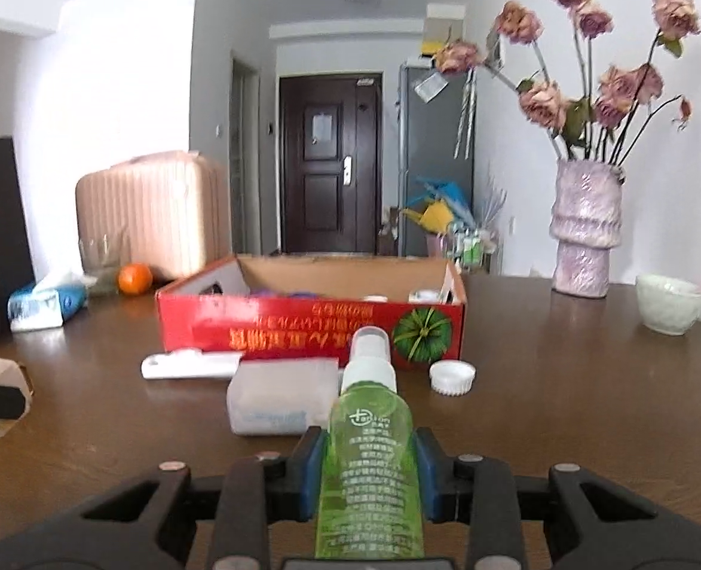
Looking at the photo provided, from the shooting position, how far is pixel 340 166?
16.478 feet

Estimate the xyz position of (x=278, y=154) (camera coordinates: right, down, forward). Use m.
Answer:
(-0.845, -1.548, 5.042)

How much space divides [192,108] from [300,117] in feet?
7.29

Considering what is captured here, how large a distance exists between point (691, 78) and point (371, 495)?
0.90 meters

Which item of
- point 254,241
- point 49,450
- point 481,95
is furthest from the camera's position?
point 254,241

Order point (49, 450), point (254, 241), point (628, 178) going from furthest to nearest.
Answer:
1. point (254, 241)
2. point (628, 178)
3. point (49, 450)

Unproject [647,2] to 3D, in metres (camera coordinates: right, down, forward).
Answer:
(0.634, -0.651, 0.666)

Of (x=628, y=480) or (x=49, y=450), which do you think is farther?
(x=49, y=450)

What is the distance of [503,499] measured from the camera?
71mm

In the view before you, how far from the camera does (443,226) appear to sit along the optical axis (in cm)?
282.7

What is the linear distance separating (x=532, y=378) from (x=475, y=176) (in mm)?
2960

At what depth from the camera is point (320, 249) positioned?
525.2cm

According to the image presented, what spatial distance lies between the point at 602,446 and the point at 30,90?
431.5 centimetres

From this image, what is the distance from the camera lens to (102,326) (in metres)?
0.58

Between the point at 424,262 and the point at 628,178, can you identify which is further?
the point at 628,178

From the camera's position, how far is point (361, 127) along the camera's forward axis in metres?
4.90

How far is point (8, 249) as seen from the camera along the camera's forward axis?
0.59 meters

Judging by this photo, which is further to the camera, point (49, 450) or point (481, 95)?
point (481, 95)

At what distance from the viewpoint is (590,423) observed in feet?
1.06

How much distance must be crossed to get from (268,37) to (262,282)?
184.20 inches

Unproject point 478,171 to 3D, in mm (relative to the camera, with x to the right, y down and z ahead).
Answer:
(898, -818, 3012)

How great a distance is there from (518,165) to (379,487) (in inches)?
83.25

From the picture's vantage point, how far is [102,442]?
30.3 cm
